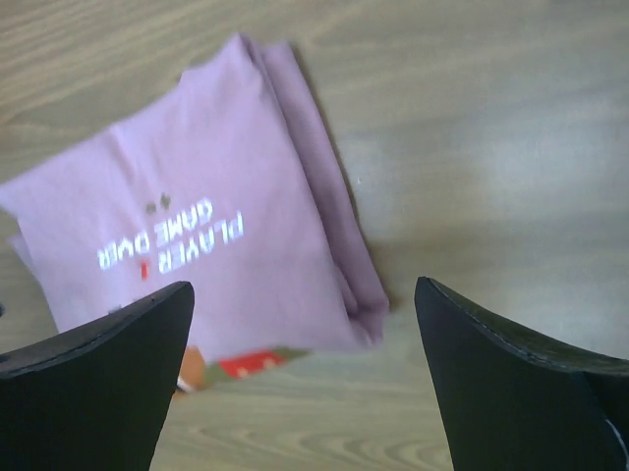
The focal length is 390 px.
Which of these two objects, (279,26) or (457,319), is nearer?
(457,319)

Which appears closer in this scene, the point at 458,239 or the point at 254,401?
the point at 458,239

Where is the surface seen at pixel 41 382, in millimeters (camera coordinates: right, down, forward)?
(-49, 26, 68)

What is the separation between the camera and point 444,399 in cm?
11.7

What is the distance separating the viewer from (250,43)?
0.799 ft

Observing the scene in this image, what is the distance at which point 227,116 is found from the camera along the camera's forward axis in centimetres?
24.7

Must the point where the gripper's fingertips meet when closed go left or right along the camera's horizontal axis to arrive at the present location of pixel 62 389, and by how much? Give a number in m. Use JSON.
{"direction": "left", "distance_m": 0.043}

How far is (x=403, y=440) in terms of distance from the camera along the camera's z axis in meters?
0.261

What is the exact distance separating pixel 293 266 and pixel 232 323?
0.176 ft

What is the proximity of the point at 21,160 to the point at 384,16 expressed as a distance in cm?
33.4

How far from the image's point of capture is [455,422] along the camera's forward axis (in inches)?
4.28

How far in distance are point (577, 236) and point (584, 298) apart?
3.5 cm

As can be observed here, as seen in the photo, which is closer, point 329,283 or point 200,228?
point 329,283

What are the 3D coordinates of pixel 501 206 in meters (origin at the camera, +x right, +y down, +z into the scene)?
(0.106, -0.018, 0.221)

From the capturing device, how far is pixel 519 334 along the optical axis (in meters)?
0.089

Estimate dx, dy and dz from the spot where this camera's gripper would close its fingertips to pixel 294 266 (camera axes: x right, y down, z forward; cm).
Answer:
(-0.8, -0.3, 7.5)

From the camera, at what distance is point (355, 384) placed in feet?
0.877

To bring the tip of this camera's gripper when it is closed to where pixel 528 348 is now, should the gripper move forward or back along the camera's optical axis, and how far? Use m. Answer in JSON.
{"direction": "back", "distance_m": 0.070}

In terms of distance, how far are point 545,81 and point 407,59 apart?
76 millimetres

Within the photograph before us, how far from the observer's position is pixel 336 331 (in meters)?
0.221

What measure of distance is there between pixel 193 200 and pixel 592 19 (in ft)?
0.804

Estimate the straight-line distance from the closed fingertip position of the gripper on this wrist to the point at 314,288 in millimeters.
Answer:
73

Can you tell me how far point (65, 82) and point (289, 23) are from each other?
0.202 meters

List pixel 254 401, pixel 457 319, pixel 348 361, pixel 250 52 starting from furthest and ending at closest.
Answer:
pixel 254 401 → pixel 348 361 → pixel 250 52 → pixel 457 319

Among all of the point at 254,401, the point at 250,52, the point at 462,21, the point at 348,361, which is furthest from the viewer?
the point at 254,401

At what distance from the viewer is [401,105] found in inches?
9.13

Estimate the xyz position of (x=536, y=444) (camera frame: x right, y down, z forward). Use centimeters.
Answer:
(3.9, 3.7, 6.9)
